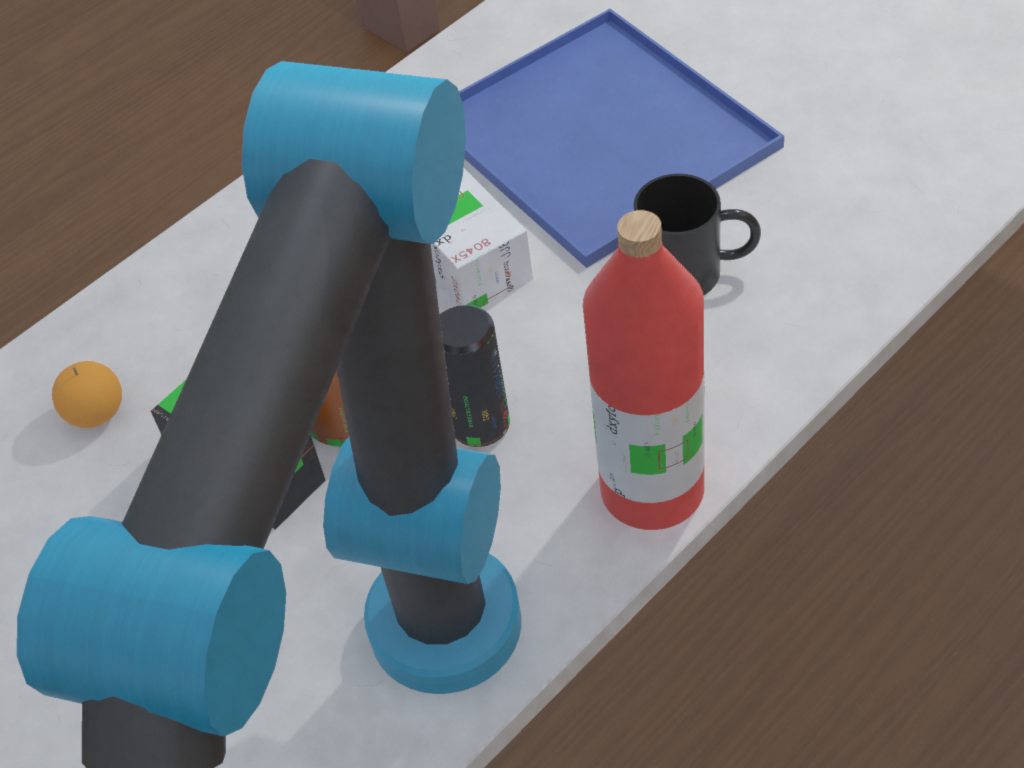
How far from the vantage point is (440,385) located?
3.229 ft

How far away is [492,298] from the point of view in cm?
143.3

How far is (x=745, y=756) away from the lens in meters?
2.098

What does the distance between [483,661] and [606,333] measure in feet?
0.899

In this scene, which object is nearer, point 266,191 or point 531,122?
point 266,191

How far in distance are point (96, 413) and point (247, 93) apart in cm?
187.0

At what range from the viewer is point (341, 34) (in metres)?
3.202

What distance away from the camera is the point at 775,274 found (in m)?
1.422

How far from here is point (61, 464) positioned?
1364 mm

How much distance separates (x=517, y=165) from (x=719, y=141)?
0.675ft

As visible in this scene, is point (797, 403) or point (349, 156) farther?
point (797, 403)

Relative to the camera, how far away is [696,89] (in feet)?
5.225

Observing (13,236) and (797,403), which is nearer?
(797,403)

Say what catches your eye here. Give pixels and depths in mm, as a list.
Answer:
- bottle (647, 379): 1105 mm
- tray (603, 130): 1567 mm

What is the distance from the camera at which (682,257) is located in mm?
1366

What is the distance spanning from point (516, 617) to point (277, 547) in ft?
0.754

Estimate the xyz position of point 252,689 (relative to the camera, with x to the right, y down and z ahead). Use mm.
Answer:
(-132, 155, 774)

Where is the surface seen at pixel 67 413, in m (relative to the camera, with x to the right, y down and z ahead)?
(-0.395, 0.026, 1.354)
